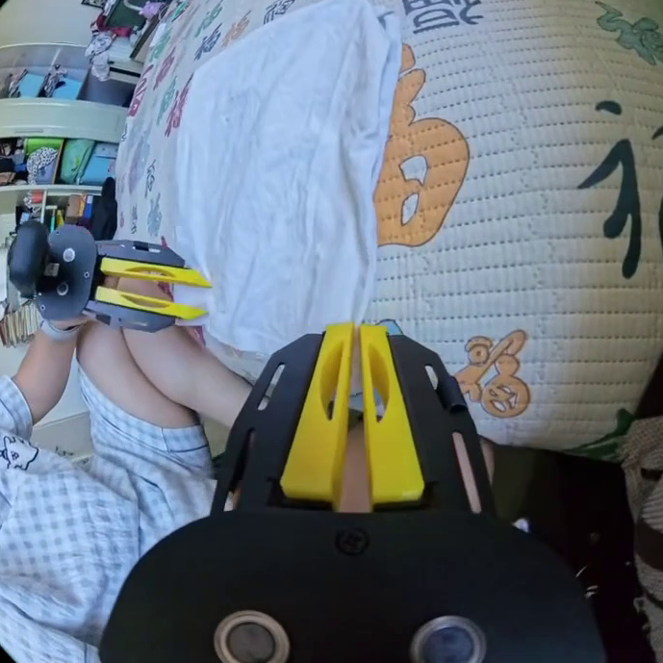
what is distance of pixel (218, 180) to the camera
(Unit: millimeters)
approximately 274 mm
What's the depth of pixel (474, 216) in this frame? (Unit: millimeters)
approximately 136 mm
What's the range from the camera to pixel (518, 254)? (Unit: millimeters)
approximately 124 mm
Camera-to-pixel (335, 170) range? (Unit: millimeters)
approximately 181 mm
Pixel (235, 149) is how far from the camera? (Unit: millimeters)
approximately 247 mm
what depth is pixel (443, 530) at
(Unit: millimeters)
approximately 43 mm
